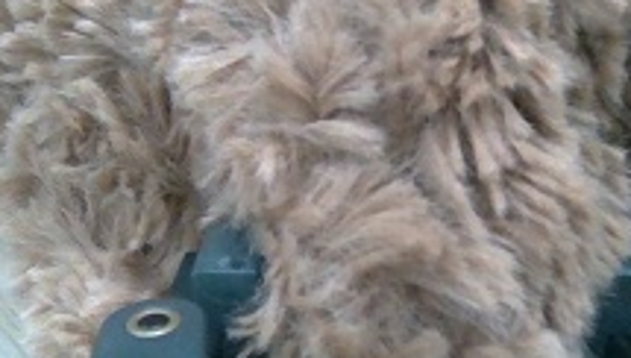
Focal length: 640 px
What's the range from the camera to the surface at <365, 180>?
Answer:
~7.3 centimeters
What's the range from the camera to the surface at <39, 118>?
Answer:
~9.8 centimeters
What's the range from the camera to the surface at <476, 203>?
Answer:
~7.2 centimeters
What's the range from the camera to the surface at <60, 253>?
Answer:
~10.0 centimeters
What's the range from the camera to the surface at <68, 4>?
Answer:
~9.4 centimeters
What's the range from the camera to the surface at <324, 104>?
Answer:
~7.5 centimeters
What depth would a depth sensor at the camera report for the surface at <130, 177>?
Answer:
~9.5 centimeters
